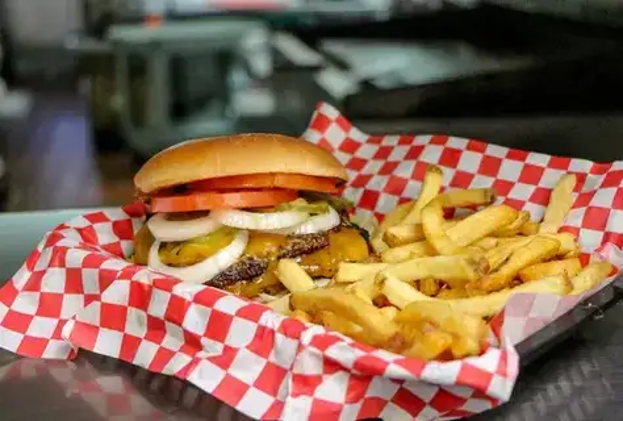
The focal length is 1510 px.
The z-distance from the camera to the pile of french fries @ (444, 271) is 705 mm.
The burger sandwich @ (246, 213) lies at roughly 785 mm from the camera.
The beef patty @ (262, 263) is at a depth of 779 mm.
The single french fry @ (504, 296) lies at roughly 696 mm from the camera.
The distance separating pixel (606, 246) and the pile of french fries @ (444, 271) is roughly 119 mm.
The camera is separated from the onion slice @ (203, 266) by 774 mm.
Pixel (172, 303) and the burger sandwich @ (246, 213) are 93 mm apart.
